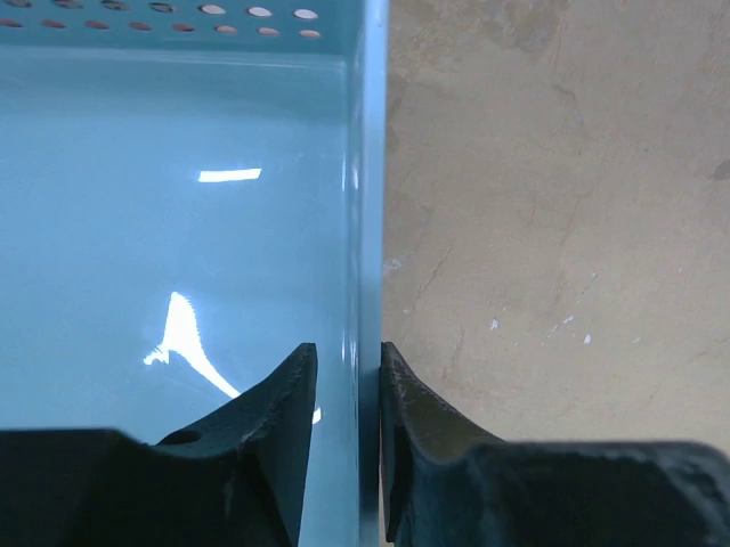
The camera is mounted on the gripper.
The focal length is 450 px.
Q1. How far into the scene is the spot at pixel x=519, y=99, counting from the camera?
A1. About 0.288 m

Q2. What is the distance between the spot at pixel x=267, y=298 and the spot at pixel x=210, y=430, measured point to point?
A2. About 0.183 m

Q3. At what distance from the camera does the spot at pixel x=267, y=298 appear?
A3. About 0.257 m

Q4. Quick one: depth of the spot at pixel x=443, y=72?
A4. About 0.282 m

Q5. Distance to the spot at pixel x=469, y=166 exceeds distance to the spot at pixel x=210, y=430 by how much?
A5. About 0.218 m

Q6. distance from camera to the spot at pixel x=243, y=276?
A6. About 0.253 m

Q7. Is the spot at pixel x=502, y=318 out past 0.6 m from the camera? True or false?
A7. False

